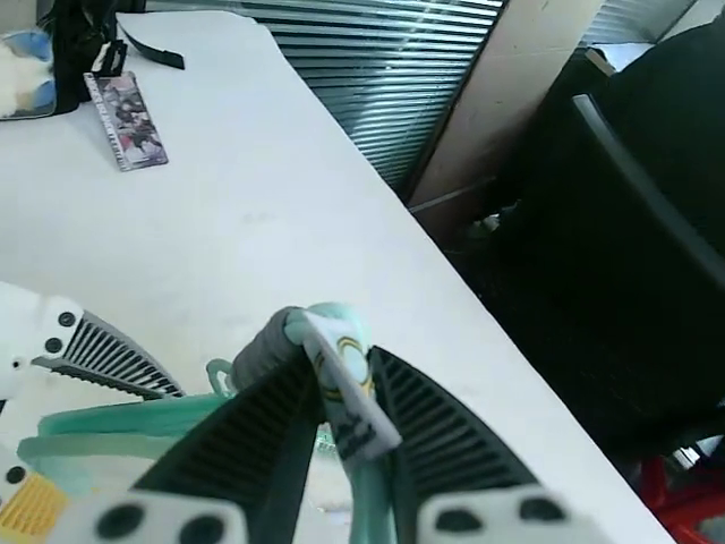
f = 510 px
Q1. which one closer to camera, the black chair or the dark bag?
A1. I'd say the dark bag.

Q2. From this photo, how wide is the printed card (inches)?
A2. About 1.8 inches.

Q3. Please tell me the depth of the pale teal zipper pull tag as seen from the camera. Give it in inches.
A3. Its depth is about 4.4 inches.

Q4. Check the length of the printed card. Give it in inches.
A4. 3.7 inches.

